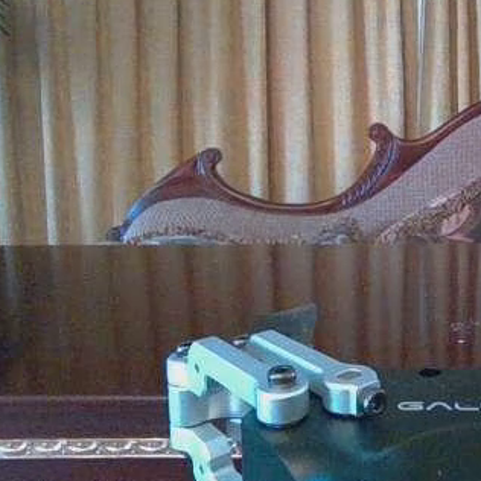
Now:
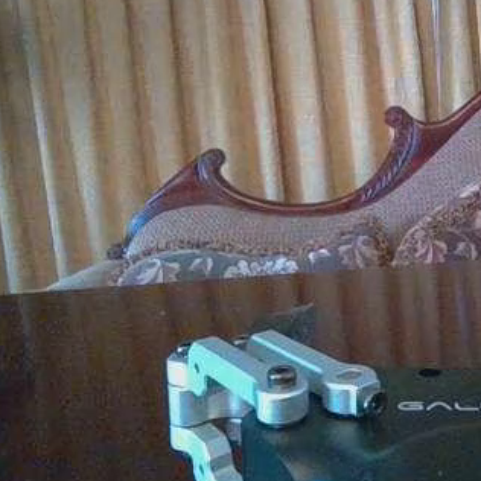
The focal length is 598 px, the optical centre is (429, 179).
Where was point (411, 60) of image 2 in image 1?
[395, 82]
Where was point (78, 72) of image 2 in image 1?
[86, 67]
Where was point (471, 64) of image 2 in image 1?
[448, 91]
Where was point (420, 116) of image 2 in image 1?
[400, 133]
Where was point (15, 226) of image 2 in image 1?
[12, 205]
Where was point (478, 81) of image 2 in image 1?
[454, 107]
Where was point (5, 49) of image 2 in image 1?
[18, 40]
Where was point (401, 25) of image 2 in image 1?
[388, 50]
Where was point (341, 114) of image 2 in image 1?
[328, 126]
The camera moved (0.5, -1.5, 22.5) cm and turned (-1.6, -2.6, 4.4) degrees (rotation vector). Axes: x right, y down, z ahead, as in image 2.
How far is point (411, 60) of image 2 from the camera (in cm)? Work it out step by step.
Same point in image 1: (395, 82)
Lens distortion: small
With the camera's turn undone = (395, 82) rotated by (1.6, 2.6, -4.4) degrees = (414, 67)
Parallax in y = 67 - 60 = 7 px, too small to triangulate
Estimated depth ≈ 220.0 cm
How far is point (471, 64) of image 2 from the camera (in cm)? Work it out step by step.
Same point in image 1: (448, 91)
Lens distortion: small
With the camera's turn undone = (448, 91) rotated by (1.6, 2.6, -4.4) degrees = (468, 71)
Parallax in y = 71 - 64 = 7 px, too small to triangulate
Estimated depth ≈ 222.9 cm
